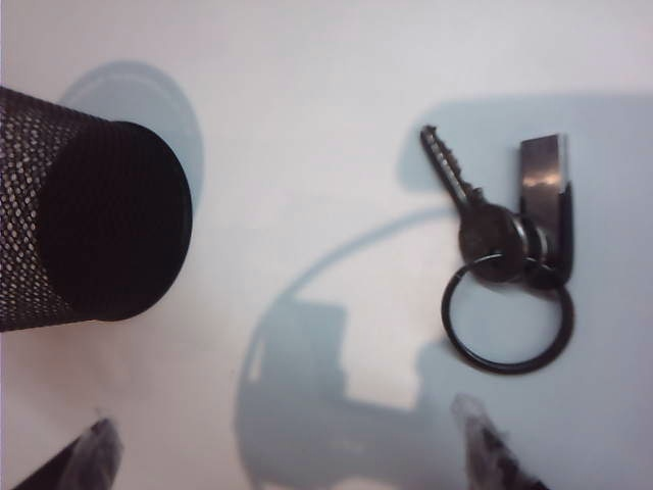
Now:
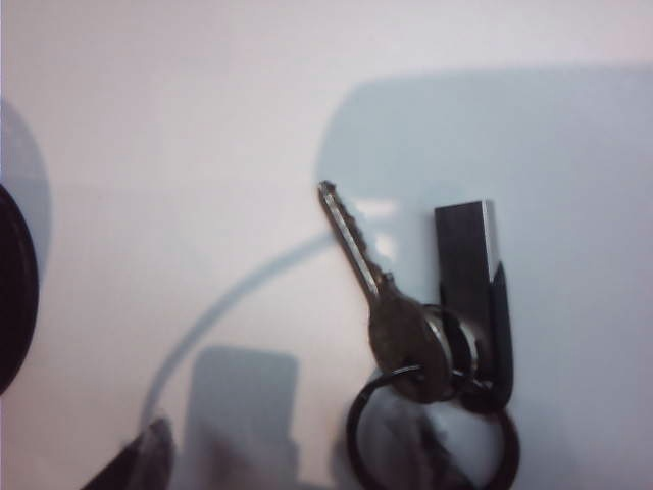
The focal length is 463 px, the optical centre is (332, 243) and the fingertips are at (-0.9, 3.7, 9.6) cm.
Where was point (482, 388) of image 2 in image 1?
[548, 270]
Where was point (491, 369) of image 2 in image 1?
[556, 258]
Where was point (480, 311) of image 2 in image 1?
[551, 217]
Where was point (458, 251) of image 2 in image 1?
[537, 173]
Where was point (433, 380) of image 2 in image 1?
[511, 263]
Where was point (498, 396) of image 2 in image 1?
[560, 276]
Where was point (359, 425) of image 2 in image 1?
[451, 298]
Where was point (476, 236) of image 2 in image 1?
[553, 160]
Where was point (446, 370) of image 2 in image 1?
[522, 255]
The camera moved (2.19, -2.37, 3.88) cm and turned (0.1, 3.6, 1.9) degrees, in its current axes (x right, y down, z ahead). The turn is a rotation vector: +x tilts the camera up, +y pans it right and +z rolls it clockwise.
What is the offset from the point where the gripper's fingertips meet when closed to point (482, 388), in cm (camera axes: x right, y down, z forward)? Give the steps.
In image 1: (548, 270)
Lens distortion: small
Without the rotation = (548, 270) rotated by (-0.1, -3.6, -1.9) degrees = (514, 264)
Disparity in y = 264 - 388 = -124 px
Pixels from centre = 264 - 243 = 21 px
Depth = (focal length * move down - pixels from centre * move ahead) / disparity = (463 * (-2.37) - 21 * 3.88) / (-124) = (-1097.31 - 81.48) / (-124) = -1178.79 / (-124) = 9.5 cm
Right of the camera = (x - centre x) * depth / focal length = (482 - 332) * 9.5 / 463 = 3.1 cm
Down from the camera = (y - centre y) * depth / focal length = (388 - 243) * 9.5 / 463 = 3.0 cm
Offset = (right, down, depth) - fingertips = (3.1, 3.0, 9.5) - (-0.9, 3.7, 9.6) = (4.0, -0.7, -0.1) cm
Between the fingers? maybe
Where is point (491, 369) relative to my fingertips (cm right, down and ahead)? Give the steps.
In image 1: (556, 258)
Lens distortion: small
Without the rotation = (556, 258) rotated by (-0.1, -3.6, -1.9) degrees = (521, 252)
Disparity in y = 252 - 369 = -117 px
Pixels from centre = 252 - 243 = 9 px
Depth = (focal length * move down - pixels from centre * move ahead) / disparity = (463 * (-2.37) - 9 * 3.88) / (-117) = (-1097.31 - 34.92) / (-117) = -1132.23 / (-117) = 9.7 cm
Right of the camera = (x - centre x) * depth / focal length = (491 - 332) * 9.7 / 463 = 3.3 cm
Down from the camera = (y - centre y) * depth / focal length = (369 - 243) * 9.7 / 463 = 2.6 cm
Offset = (right, down, depth) - fingertips = (3.3, 2.6, 9.7) - (-0.9, 3.7, 9.6) = (4.2, -1.1, 0.1) cm
Between the fingers? maybe
